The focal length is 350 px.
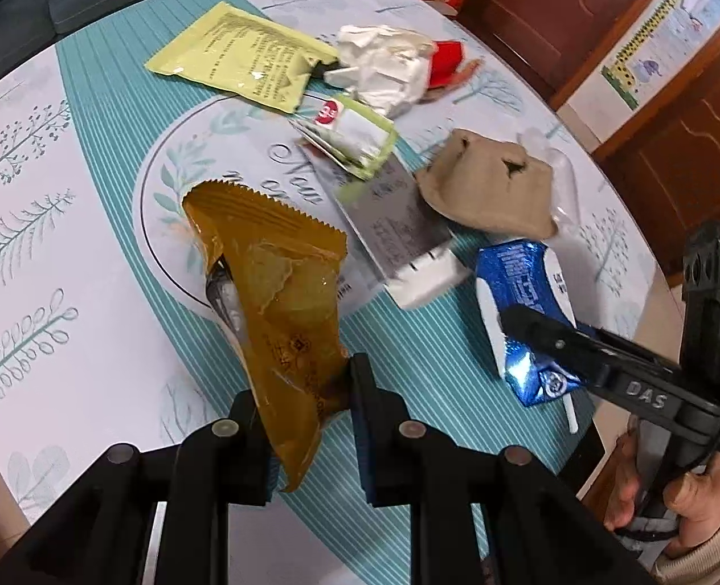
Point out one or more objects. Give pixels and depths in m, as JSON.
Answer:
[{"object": "brown wrapper", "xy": [273, 309], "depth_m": 0.093}, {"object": "counter", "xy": [46, 206], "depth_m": 0.202}]

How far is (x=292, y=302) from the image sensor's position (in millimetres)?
99

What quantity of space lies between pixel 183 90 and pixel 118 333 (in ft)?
0.759

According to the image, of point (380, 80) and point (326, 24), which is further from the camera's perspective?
point (326, 24)

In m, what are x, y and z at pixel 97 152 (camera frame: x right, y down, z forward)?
(-0.227, -0.120, 0.226)

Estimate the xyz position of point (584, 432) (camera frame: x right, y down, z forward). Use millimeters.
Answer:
(226, 140, 278)

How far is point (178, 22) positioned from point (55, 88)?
0.558 ft

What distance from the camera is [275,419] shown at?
85mm

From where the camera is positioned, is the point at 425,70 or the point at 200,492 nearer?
the point at 200,492

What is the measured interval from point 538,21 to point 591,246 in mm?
2403

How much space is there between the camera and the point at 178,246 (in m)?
0.227

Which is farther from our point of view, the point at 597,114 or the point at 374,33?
the point at 597,114

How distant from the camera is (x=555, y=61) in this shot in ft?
5.743

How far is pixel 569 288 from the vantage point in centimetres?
31.2

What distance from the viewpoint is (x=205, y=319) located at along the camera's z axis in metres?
0.220

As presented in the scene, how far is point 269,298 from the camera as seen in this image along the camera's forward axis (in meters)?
0.092

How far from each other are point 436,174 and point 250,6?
1.107ft

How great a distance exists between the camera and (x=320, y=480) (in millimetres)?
212
